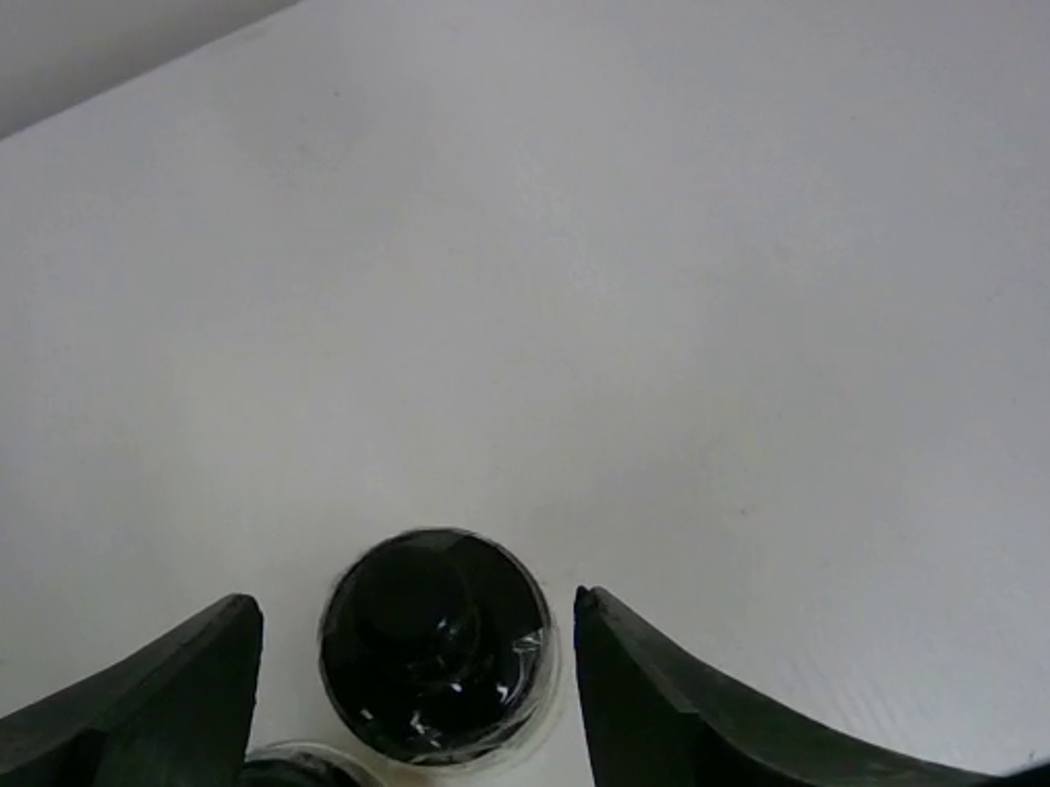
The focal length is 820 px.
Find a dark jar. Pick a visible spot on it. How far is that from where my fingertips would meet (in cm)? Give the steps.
Where the fingertips would meet: at (416, 609), depth: about 14.9 cm
Dark jar: at (438, 649), depth: about 16.6 cm
Ahead = object depth - fingertip depth = 16.6 - 14.9 = 1.7 cm
Right of the fingertips: about 0.4 cm
Down from the fingertips: about 1.0 cm
Total distance = sqrt(ahead^2 + right^2 + down^2) = sqrt(1.7^2 + 0.4^2 + 1.0^2) = 2.0 cm
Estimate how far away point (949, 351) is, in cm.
31.5
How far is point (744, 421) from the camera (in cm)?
31.6
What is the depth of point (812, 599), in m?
0.291
